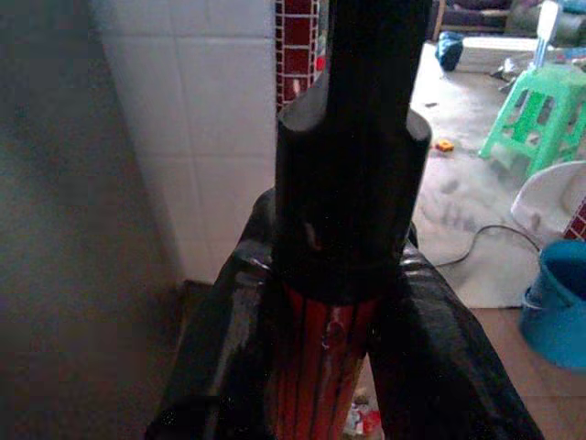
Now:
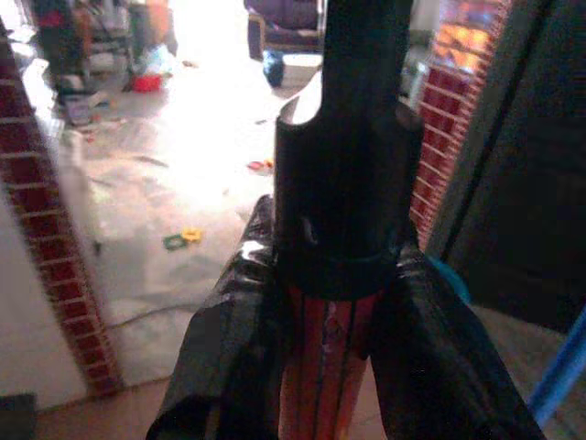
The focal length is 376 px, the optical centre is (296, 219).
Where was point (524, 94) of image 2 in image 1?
out of view
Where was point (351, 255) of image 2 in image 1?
on the gripper
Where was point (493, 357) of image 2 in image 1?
on the gripper
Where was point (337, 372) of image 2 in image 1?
on the gripper
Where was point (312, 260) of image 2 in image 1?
on the gripper
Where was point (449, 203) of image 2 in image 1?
out of view
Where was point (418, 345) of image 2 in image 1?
on the gripper
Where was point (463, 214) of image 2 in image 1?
out of view
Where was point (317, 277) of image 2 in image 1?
on the gripper
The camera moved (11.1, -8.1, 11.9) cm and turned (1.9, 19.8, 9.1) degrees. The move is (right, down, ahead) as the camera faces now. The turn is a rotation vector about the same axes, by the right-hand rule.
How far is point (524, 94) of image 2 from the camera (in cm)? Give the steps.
In image 1: out of view, so can't triangulate
Depth by eye ≈ 86.7 cm
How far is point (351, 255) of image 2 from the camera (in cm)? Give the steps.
In image 1: it moves with the camera, so can't triangulate
Depth by eye ≈ 6.1 cm
